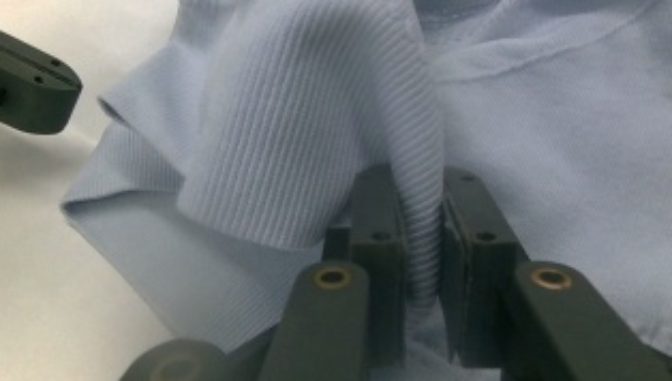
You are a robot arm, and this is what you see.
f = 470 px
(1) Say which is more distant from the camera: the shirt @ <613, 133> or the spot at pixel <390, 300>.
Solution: The shirt @ <613, 133>
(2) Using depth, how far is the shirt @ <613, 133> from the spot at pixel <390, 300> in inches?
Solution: About 5.2 inches
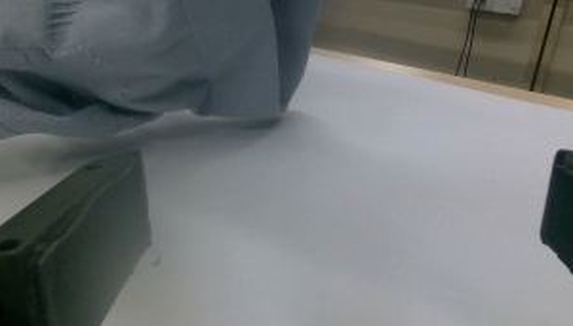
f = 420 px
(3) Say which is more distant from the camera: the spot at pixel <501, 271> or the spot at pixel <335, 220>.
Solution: The spot at pixel <335, 220>
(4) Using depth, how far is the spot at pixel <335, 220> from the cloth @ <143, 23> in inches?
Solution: About 6.3 inches
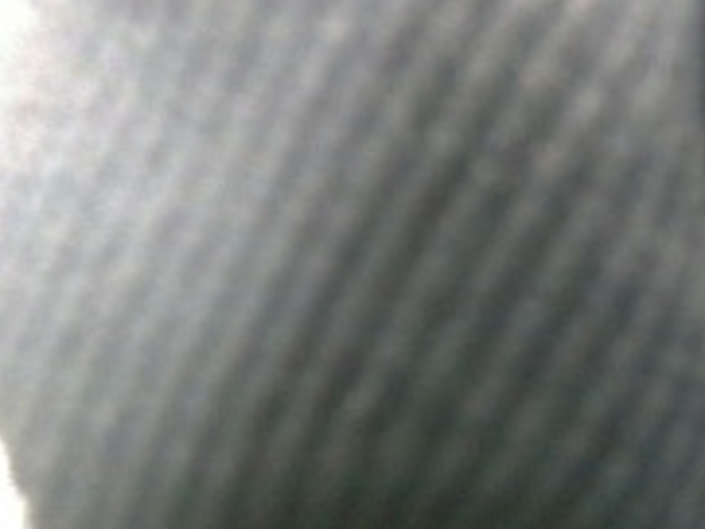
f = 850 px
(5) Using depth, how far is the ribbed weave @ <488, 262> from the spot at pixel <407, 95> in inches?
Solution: About 0.4 inches
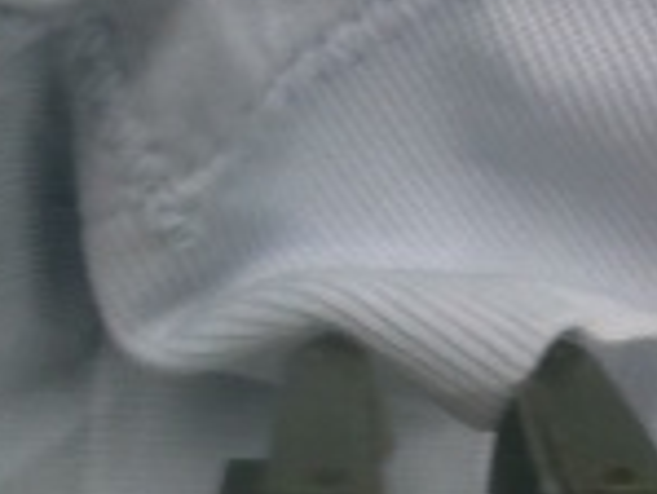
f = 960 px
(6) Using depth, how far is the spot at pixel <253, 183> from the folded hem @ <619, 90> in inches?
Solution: About 1.5 inches
